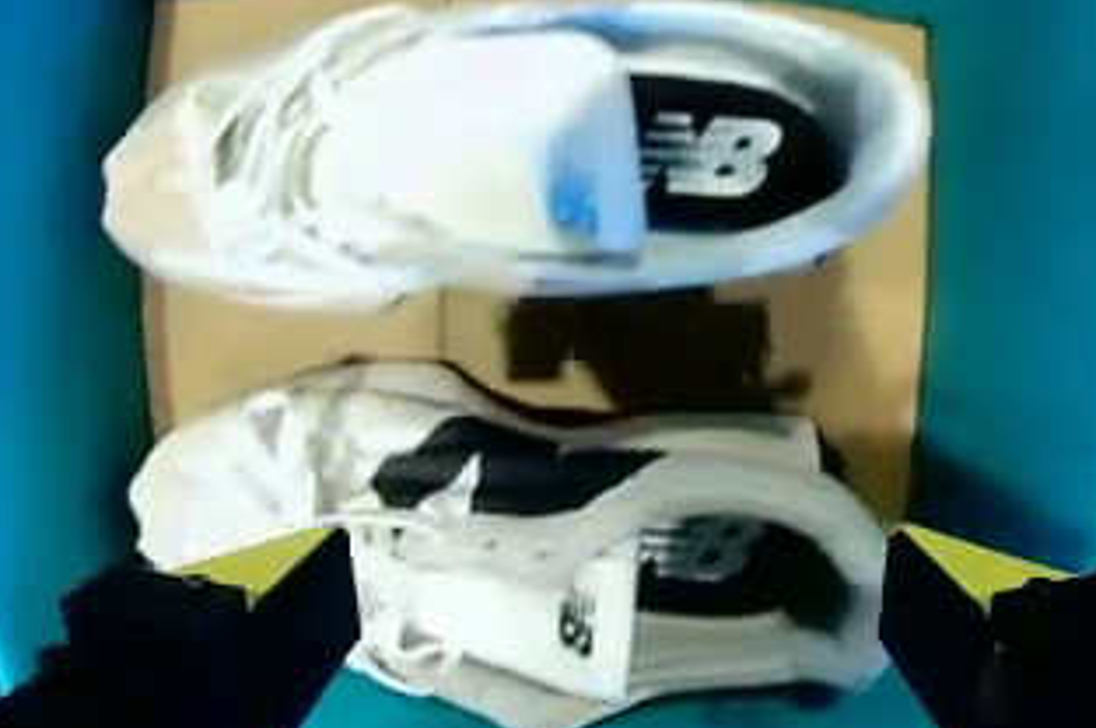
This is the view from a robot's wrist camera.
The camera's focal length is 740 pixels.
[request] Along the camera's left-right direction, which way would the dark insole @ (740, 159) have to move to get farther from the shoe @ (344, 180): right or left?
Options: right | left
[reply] right
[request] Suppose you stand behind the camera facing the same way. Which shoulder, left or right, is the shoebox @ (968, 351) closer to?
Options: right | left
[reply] right
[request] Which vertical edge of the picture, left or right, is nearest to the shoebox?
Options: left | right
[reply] right
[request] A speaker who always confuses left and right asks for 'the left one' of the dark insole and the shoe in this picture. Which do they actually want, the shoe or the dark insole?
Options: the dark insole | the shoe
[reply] the dark insole
